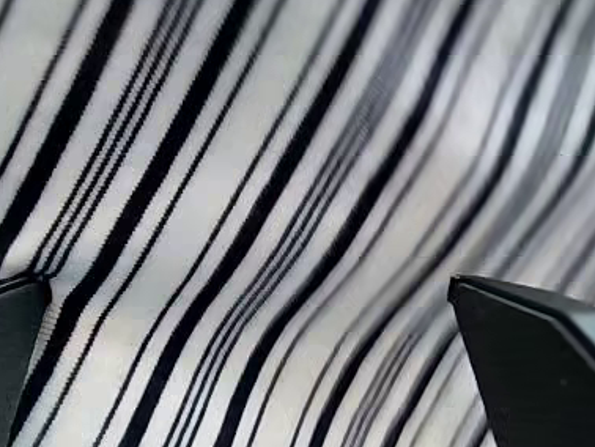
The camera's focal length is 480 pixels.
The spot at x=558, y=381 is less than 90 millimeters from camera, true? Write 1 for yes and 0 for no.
1

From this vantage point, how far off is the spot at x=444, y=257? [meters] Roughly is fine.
0.12 meters

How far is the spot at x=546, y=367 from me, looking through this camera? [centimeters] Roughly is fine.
7 centimeters

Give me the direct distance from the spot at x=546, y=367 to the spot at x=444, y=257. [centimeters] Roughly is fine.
5 centimeters

